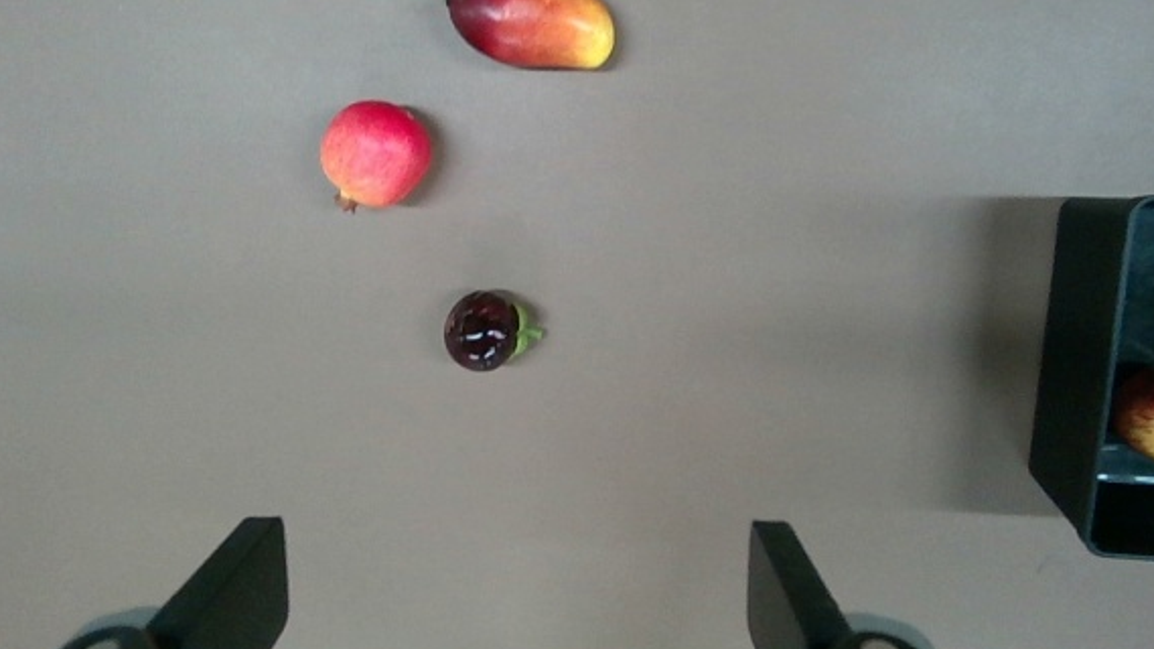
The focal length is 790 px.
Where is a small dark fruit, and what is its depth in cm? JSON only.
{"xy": [489, 329], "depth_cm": 59.4}
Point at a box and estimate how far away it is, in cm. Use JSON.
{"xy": [1108, 262], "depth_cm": 50.2}
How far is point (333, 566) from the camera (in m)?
0.70
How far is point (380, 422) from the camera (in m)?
0.67
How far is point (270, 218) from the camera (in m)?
0.65
